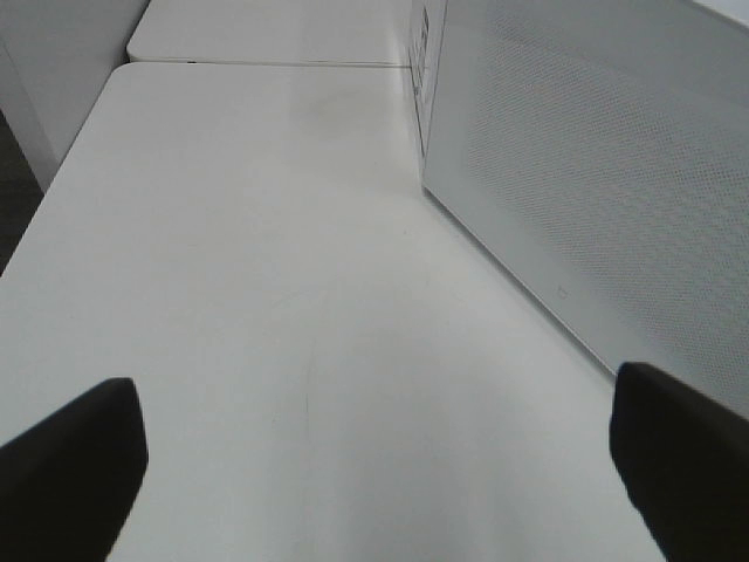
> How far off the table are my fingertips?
10 inches
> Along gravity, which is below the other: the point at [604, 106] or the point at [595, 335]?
the point at [595, 335]
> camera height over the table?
14 inches
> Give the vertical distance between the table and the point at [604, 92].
7 inches
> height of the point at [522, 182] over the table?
4 inches
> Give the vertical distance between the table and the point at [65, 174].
0 inches
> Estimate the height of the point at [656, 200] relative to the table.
6 inches
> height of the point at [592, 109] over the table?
7 inches
